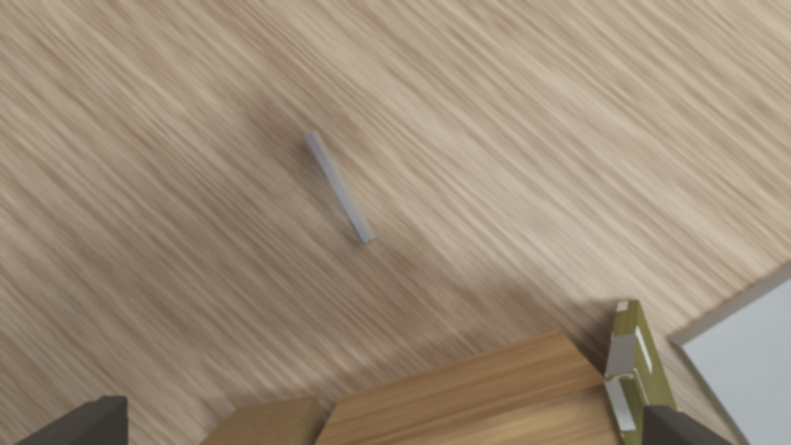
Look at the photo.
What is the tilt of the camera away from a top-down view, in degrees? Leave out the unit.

6

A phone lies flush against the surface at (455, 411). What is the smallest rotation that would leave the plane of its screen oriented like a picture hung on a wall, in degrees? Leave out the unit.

0

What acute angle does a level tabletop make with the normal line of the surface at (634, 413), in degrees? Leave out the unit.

68

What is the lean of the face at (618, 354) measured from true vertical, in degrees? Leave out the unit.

0

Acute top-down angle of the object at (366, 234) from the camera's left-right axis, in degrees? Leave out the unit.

61

